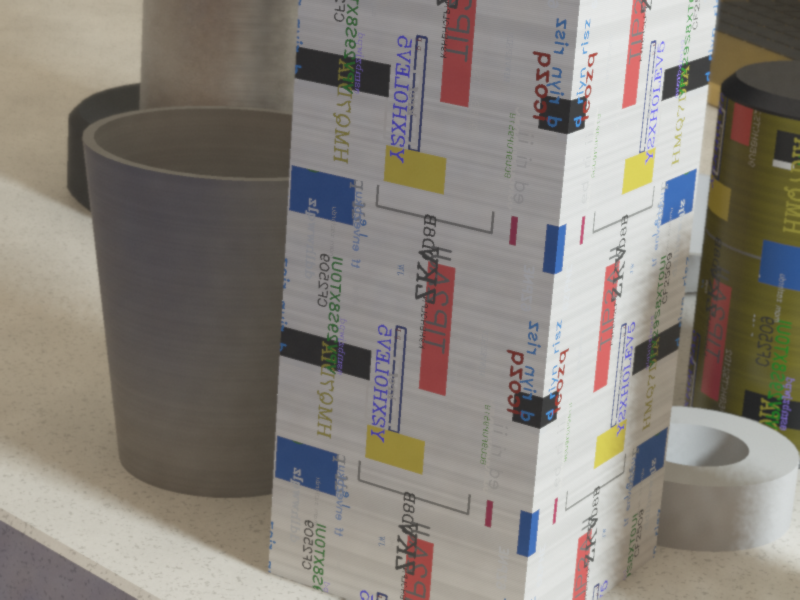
The scene depth at the cup located at (x=192, y=289) is 569 mm.
Looking at point (x=722, y=27) and point (x=159, y=292), the one further back is point (x=722, y=27).
Of the two, point (x=235, y=24) and point (x=321, y=528), the farther is point (x=235, y=24).
The actual distance between the cup located at (x=192, y=289) and point (x=321, y=528) is close to 75 mm.
Point (x=71, y=530) lies at roughly 569 mm from the camera.
